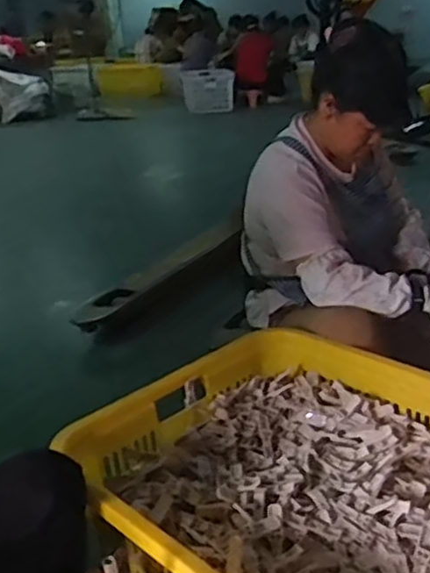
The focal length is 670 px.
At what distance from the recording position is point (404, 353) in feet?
4.922

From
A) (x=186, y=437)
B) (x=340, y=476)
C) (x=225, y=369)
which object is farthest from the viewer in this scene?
(x=225, y=369)

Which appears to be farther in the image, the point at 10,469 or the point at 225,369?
the point at 225,369

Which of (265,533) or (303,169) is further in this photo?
(303,169)

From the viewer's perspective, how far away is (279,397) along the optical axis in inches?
51.88

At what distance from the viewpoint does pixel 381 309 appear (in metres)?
1.348

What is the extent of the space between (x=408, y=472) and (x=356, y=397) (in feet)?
0.609

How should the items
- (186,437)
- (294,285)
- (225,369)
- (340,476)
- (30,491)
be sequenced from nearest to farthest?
1. (30,491)
2. (340,476)
3. (186,437)
4. (225,369)
5. (294,285)

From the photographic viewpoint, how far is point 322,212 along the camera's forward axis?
1.442 meters

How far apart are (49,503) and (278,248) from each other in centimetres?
82.2

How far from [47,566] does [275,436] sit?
0.483 metres

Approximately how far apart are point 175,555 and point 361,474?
37.6cm

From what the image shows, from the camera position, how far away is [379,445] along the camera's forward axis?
114.2cm

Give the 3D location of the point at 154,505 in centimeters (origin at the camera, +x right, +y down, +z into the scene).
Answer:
(-9.5, 34.9, 106.3)

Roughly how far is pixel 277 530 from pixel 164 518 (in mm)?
191

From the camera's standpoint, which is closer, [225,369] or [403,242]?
[225,369]

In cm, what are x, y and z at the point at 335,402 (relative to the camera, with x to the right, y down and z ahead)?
(23.3, 22.4, 126.5)

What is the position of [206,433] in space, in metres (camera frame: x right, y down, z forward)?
(-0.014, 0.279, 1.255)

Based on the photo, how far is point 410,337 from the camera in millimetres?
1453

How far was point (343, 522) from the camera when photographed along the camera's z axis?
975mm

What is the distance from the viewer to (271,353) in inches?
54.89

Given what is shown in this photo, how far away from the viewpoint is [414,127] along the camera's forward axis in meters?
1.400

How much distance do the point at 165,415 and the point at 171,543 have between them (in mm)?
417
